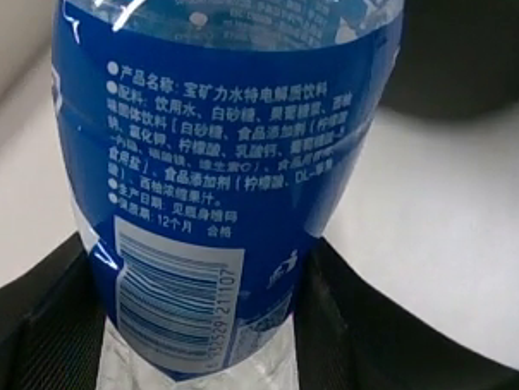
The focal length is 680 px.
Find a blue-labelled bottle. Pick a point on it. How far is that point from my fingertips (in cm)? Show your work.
Where the fingertips would meet: pixel (202, 238), depth ≈ 14.9 cm
Blue-labelled bottle: pixel (227, 24), depth ≈ 9.0 cm
Ahead = object depth − fingertip depth = 9.0 − 14.9 = -5.9 cm
Right of the fingertips ≈ 0.6 cm
Down from the fingertips ≈ -3.5 cm
Distance = √(ahead² + right² + down²) = √((-5.9)² + 0.6² + (-3.5)²) = 6.9 cm
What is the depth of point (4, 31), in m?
0.83
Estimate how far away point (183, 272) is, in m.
0.11
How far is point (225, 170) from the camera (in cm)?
9.9
